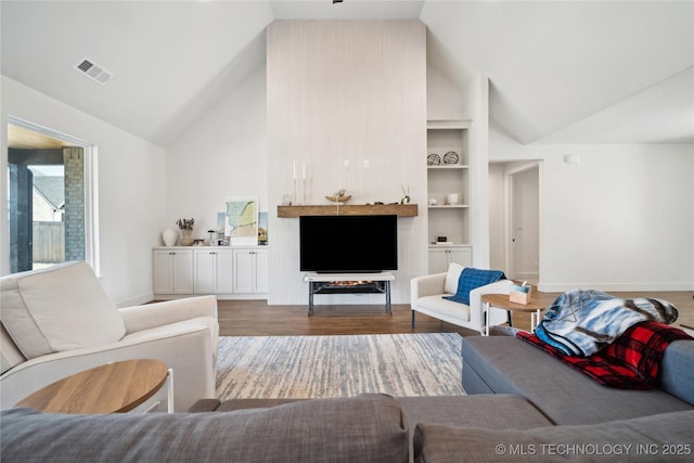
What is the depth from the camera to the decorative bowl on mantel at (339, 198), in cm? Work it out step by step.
Edge pixels: (325, 197), (351, 197)
Physical span across the view ≈ 38.6 cm
Span in the image = 351 - 325 = 26 px
Focal length ≈ 300 px
Distance = focal length · physical span / span in the image = 300 · 38.6 / 26 = 445.4 cm
